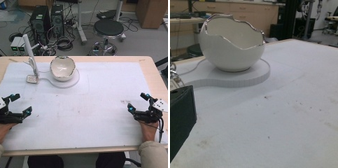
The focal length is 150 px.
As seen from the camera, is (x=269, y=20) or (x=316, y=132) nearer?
(x=316, y=132)

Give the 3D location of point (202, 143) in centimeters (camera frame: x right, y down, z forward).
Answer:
(-5.8, 6.7, 16.9)

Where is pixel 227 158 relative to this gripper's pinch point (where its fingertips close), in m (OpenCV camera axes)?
(-0.036, 0.069, 0.041)

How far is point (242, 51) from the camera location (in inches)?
10.76

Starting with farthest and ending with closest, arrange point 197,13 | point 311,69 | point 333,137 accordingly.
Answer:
1. point 197,13
2. point 311,69
3. point 333,137

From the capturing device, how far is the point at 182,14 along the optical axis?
1397 millimetres

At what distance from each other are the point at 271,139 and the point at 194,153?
0.086 m

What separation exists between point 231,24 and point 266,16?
2.724 meters

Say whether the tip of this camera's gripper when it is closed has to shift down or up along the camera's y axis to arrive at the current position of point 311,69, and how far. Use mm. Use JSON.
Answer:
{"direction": "up", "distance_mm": 45}

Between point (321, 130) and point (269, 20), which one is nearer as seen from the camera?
point (321, 130)

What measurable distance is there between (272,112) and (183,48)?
2098 millimetres

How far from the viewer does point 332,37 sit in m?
3.595

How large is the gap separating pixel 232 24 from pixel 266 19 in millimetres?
2716

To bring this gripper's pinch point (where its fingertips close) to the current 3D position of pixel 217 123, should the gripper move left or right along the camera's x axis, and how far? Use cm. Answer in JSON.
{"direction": "left", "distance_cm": 5.7}

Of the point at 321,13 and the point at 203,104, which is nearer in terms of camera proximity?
the point at 203,104

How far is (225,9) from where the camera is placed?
2.255m

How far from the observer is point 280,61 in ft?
1.419

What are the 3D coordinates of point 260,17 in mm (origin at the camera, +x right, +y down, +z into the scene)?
(119, -1194, 2737)

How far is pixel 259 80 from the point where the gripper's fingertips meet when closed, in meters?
0.193

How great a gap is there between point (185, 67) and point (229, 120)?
20.9cm

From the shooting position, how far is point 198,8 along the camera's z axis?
198.9 cm

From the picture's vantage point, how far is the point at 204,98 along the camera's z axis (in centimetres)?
25.0

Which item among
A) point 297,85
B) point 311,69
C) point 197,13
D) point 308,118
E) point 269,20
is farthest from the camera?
point 269,20

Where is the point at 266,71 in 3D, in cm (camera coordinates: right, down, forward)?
(2.8, -2.8, 33.3)

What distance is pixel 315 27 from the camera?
12.659ft

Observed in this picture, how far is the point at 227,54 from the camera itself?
0.900ft

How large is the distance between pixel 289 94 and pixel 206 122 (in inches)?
5.91
